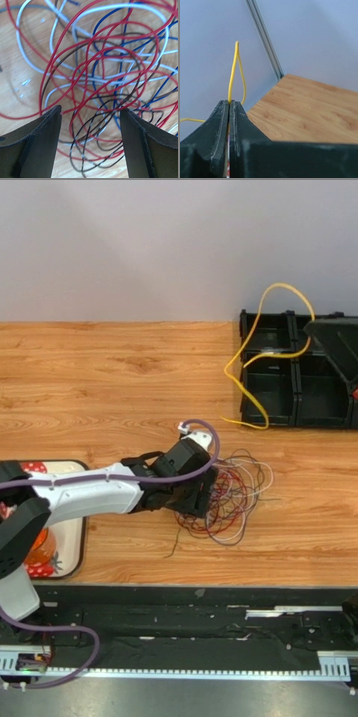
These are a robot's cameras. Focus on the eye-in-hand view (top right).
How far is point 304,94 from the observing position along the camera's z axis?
1.048m

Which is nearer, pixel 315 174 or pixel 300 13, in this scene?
pixel 315 174

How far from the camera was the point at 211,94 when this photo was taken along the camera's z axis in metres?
0.988

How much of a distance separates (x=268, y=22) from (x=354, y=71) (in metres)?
0.416

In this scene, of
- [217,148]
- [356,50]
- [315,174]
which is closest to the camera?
[315,174]

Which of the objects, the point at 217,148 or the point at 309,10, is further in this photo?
the point at 309,10

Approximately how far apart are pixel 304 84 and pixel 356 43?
349mm

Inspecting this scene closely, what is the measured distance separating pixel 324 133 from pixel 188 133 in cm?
55.8

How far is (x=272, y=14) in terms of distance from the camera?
0.974 m

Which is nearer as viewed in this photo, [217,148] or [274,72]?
[217,148]

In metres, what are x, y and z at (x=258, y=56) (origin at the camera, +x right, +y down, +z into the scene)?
(-0.056, -0.162, 1.119)

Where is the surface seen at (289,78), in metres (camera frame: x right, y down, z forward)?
(0.099, -0.057, 1.175)

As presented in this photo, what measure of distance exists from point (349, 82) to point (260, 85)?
1.383ft

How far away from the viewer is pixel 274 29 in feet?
3.389

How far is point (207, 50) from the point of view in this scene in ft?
3.007

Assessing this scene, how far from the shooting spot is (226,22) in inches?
37.16

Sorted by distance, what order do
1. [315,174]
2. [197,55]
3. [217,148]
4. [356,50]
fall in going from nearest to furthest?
[315,174]
[217,148]
[356,50]
[197,55]

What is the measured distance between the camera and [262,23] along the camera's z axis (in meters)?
1.053

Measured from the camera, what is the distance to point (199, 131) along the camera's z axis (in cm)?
8.9

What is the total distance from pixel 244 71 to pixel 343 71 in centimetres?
43.0

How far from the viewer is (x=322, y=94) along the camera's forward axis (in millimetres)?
1015

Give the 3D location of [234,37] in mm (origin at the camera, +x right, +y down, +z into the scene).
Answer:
(-157, -231, 993)

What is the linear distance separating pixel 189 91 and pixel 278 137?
16.16 inches
